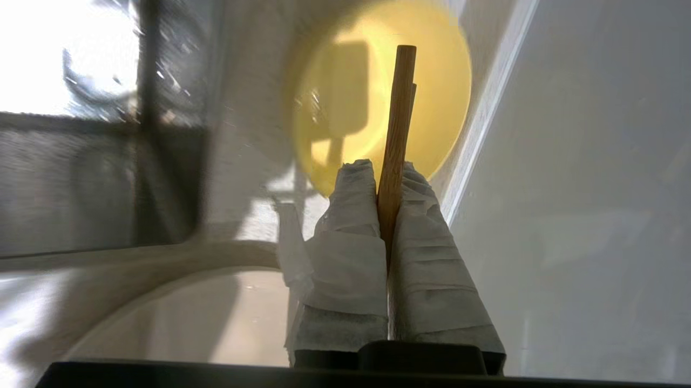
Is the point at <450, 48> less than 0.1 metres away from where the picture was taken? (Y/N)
N
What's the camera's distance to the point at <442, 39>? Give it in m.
about 0.23 metres
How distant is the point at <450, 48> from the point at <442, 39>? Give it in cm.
about 1 centimetre
